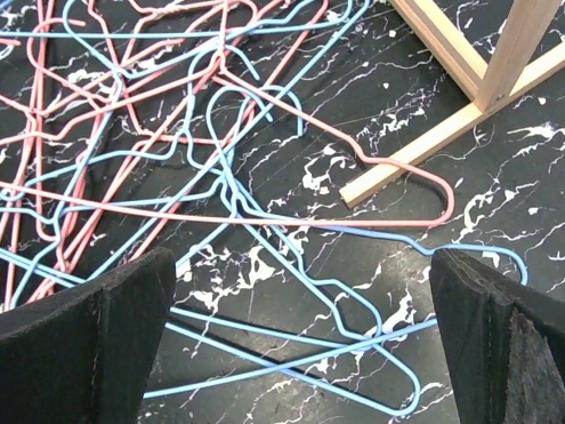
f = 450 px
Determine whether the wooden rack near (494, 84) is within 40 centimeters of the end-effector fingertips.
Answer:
Yep
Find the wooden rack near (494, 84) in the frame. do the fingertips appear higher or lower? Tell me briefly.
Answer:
The fingertips are lower in the frame.
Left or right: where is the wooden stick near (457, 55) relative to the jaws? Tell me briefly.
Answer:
To bring the tool in line with the wooden stick near (457, 55), nudge it right.
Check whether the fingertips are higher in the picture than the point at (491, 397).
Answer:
Yep.
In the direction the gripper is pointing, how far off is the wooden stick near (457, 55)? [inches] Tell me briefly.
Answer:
The gripper's remaining advance to be level with the wooden stick near (457, 55) is 8.6 inches.
